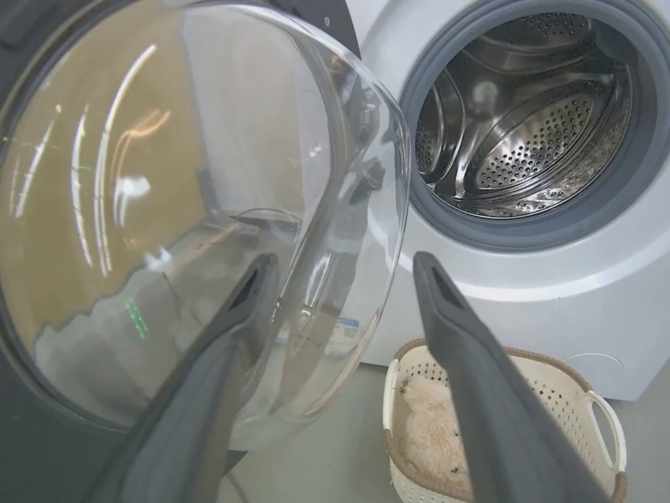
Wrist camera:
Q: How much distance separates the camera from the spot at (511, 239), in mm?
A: 487 mm
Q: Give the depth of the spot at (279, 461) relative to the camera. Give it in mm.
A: 567 mm
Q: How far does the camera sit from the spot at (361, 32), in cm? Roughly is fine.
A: 38 cm
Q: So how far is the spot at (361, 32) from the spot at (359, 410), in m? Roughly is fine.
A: 0.60 m
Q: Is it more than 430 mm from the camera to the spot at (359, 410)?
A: yep
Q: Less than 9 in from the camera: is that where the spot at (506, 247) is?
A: nope
